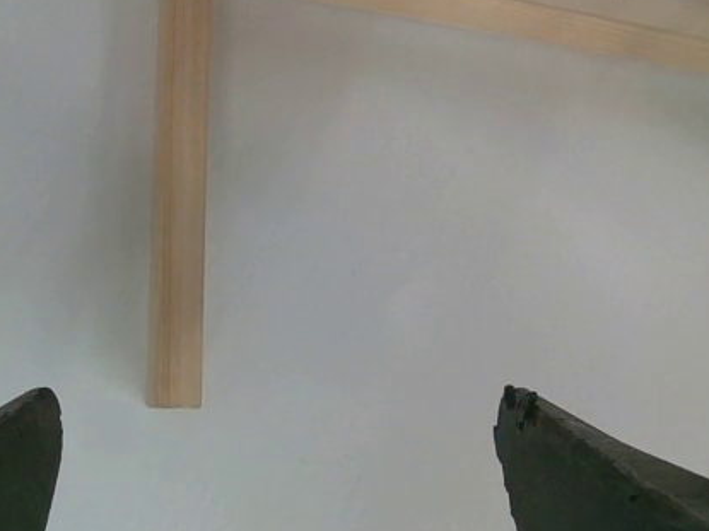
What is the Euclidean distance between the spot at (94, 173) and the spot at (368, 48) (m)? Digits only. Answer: 0.104
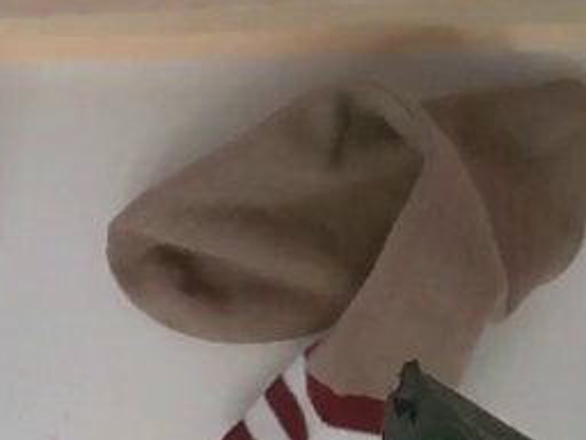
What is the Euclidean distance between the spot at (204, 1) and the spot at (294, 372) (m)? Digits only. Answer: 0.127
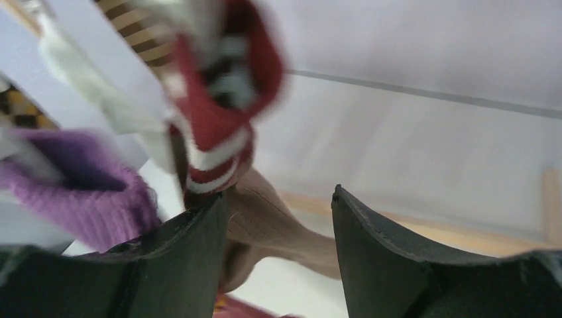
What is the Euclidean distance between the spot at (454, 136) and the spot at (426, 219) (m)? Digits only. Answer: 0.175
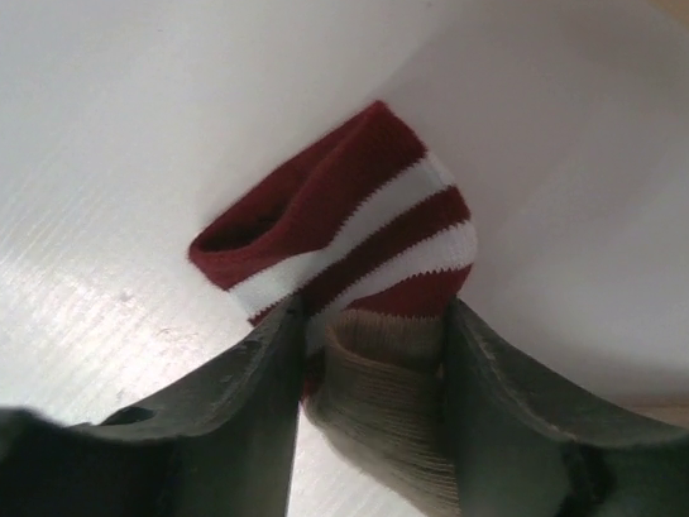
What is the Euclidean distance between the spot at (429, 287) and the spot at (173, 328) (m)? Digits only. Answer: 0.071
